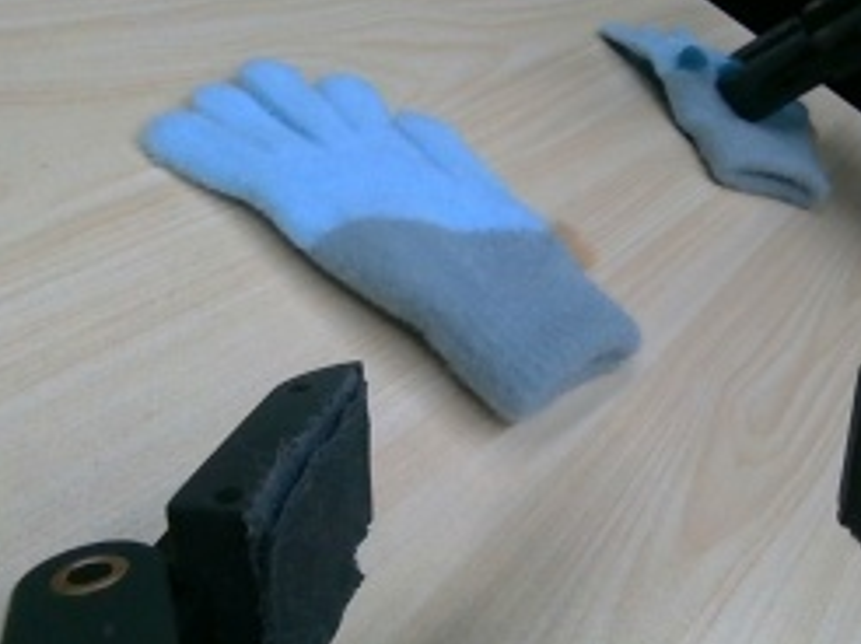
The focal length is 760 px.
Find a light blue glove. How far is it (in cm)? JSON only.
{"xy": [761, 159], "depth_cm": 31.2}
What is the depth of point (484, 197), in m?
0.219
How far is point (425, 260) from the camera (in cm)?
18.3
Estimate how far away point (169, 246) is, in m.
0.176
